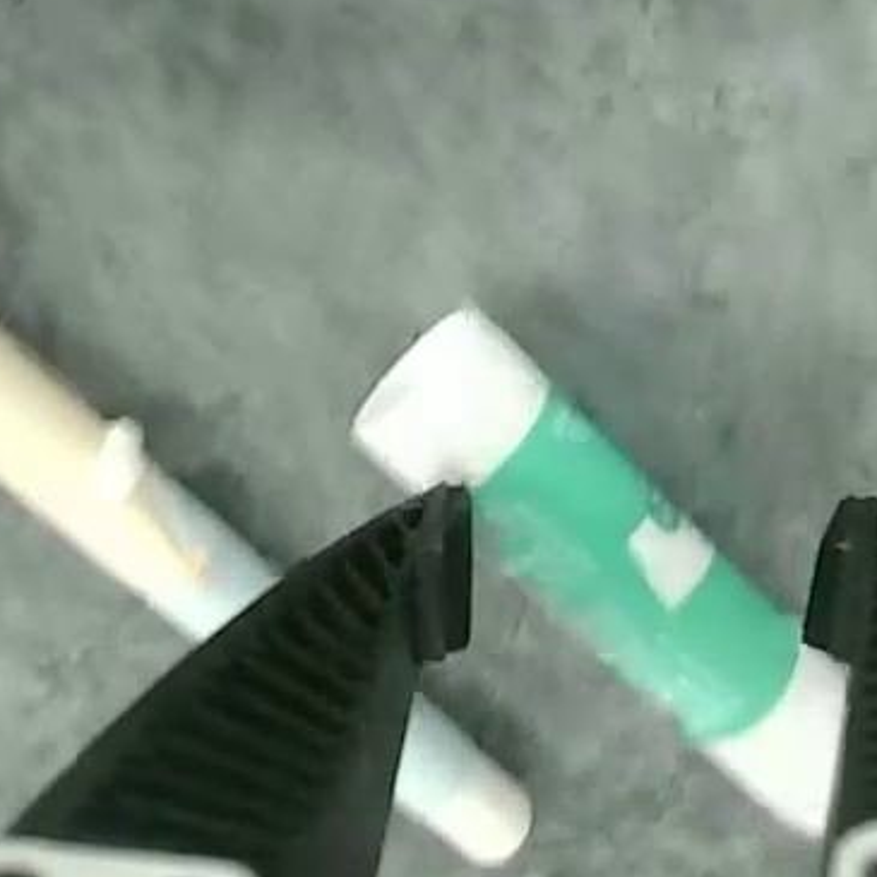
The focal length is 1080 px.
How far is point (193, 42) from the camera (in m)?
0.121
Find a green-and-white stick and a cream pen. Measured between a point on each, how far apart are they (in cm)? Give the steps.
Green-and-white stick: pixel (599, 565), depth ≈ 12.7 cm
Cream pen: pixel (61, 445), depth ≈ 12.6 cm
Difference in the image plane ≈ 6.4 cm
Depth difference = 12.7 - 12.6 = 0.1 cm
Straight-line distance = sqrt(difference in the image plane^2 + depth difference^2) = sqrt(6.4^2 + 0.1^2) = 6.4 cm
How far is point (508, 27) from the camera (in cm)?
12.2
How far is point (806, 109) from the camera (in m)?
0.126
